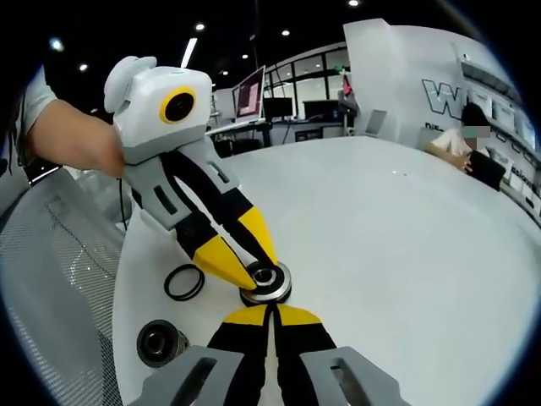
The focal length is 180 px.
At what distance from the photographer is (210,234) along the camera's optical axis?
114mm

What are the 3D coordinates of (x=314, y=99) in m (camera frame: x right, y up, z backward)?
(0.899, 2.485, -3.148)

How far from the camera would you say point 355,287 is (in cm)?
13.3

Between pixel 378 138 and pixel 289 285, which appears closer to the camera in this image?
pixel 289 285

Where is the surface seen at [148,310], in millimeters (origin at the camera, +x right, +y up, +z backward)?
(-116, -89, -121)

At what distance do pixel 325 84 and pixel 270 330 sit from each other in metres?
3.999

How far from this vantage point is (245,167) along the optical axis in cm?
45.7

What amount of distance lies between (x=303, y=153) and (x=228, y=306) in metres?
0.507

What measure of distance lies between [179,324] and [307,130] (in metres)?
2.260

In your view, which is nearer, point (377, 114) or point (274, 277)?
point (274, 277)

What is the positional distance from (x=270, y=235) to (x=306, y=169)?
245 millimetres

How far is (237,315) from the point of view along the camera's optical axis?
0.084 meters

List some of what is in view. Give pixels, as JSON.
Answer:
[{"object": "ring", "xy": [183, 282]}]

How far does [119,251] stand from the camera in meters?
0.223

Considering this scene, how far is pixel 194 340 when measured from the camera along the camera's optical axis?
0.337 feet

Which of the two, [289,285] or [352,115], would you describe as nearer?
[289,285]

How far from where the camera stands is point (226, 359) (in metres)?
0.047

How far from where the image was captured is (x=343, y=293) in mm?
130
